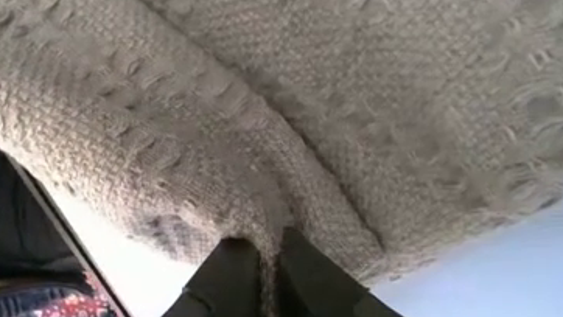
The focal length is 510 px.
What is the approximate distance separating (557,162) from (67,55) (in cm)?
10.0

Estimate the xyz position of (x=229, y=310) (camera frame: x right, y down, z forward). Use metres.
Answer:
(-0.007, 0.021, 0.068)

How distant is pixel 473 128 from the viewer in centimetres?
9.6

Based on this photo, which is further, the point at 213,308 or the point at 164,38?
the point at 164,38

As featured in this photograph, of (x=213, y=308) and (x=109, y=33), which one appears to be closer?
(x=213, y=308)

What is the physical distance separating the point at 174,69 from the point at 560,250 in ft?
0.277

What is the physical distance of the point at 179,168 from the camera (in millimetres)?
103

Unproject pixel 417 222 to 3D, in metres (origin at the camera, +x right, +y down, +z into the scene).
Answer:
(0.027, 0.013, 0.108)

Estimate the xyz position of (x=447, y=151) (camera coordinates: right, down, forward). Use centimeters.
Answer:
(3.0, -0.1, 10.1)

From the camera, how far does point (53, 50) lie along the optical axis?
0.110m

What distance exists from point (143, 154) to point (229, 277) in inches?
1.53

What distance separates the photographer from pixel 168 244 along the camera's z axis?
116 mm

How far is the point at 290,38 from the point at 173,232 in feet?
0.164

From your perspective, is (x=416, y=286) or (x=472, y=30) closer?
(x=472, y=30)

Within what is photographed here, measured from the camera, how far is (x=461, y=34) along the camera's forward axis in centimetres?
9.1

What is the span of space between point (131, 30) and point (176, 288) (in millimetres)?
114

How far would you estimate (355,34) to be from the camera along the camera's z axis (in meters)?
0.100

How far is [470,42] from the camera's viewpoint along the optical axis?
91mm

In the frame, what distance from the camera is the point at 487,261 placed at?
0.368ft

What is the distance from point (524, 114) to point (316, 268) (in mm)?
44

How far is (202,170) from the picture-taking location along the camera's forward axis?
0.338ft
